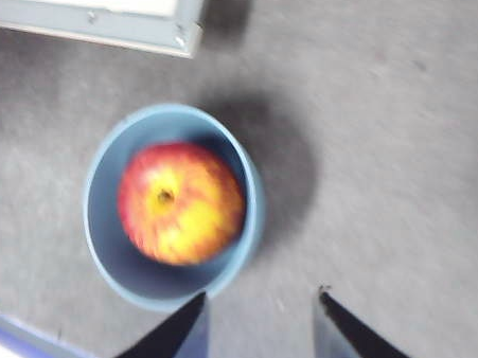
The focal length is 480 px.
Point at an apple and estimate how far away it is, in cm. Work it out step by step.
Position in the image: (179, 196)
Edges: (181, 142), (181, 264)
Span in the image = 264 − 142 = 122 px
True span ≈ 7.3 cm
Depth = focal length × true span ÷ span in the image = 480 × 7.3 ÷ 122 = 28.7 cm
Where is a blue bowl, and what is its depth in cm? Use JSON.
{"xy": [154, 286], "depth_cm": 30.5}
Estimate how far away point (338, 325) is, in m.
0.107
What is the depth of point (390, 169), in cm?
29.1
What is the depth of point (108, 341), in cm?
36.9
